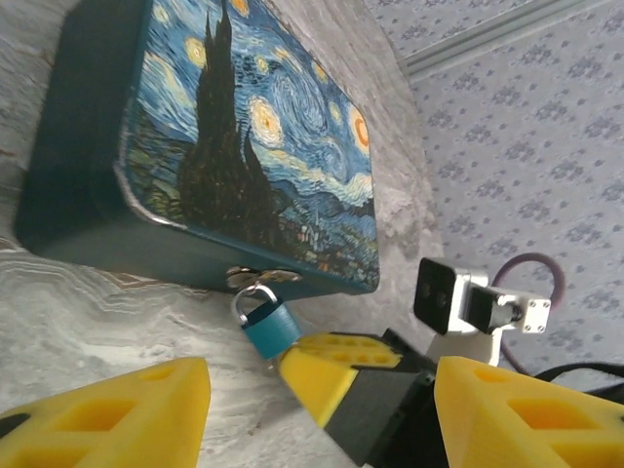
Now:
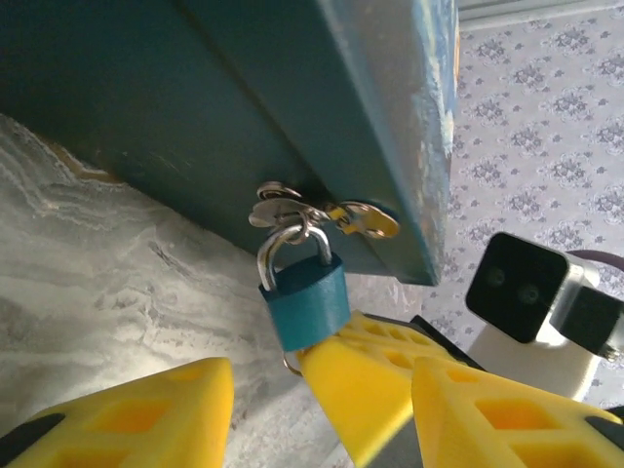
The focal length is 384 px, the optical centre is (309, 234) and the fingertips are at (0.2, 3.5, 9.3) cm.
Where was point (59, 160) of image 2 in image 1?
[111, 282]
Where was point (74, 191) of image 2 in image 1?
[121, 296]
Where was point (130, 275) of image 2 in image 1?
[158, 336]
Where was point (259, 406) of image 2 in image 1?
[271, 419]
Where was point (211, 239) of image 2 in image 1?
[209, 306]
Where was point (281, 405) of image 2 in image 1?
[292, 419]
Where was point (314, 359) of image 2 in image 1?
[285, 363]
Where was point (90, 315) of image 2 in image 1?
[137, 361]
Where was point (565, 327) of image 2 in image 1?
[468, 318]
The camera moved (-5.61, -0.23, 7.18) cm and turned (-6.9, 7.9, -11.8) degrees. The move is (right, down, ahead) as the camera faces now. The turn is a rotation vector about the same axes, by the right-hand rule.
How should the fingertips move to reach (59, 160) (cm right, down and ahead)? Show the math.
Same point in image 1: (111, 282)
Lens distortion: small
Without the rotation = (111, 282) rotated by (6.9, -7.9, 11.8) degrees = (38, 187)
Shift in y = 187 − 160 = 27 px
Pixels from centre = 187 − 234 = -47 px
Depth = (focal length × move down − pixels from centre × move ahead) ÷ shift = (384 × (-0.23) − (-47) × 7.18) ÷ 27 = (-88.32 − (-337.46)) ÷ 27 = 249.14 ÷ 27 = 9.2 cm
Right of the camera = (x − centre x) × depth ÷ focal length = (59 − 309) × 9.2 ÷ 384 = -6.0 cm
Down from the camera = (y − centre y) × depth ÷ focal length = (160 − 234) × 9.2 ÷ 384 = -1.8 cm
From the fingertips = (right, down, depth) − fingertips = (-6.0, -1.8, 9.2) − (0.2, 3.5, 9.3) = (-6.2, -5.3, -0.1) cm
Between the fingers? no
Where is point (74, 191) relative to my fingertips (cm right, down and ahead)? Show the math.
Same point in image 1: (121, 296)
Lens distortion: small
Without the rotation = (121, 296) rotated by (6.9, -7.9, 11.8) degrees = (47, 204)
Shift in x = 47 − 74 = -27 px
Pixels from centre = 47 − 309 = -262 px
Depth = (focal length × move right − pixels from centre × move ahead) ÷ shift = (384 × (-5.61) − (-262) × 7.18) ÷ (-27) = (-2154.24 − (-1881.16)) ÷ (-27) = -273.08 ÷ (-27) = 10.1 cm
Right of the camera = (x − centre x) × depth ÷ focal length = (74 − 309) × 10.1 ÷ 384 = -6.2 cm
Down from the camera = (y − centre y) × depth ÷ focal length = (191 − 234) × 10.1 ÷ 384 = -1.1 cm
From the fingertips = (right, down, depth) − fingertips = (-6.2, -1.1, 10.1) − (0.2, 3.5, 9.3) = (-6.4, -4.6, 0.8) cm
Between the fingers? no
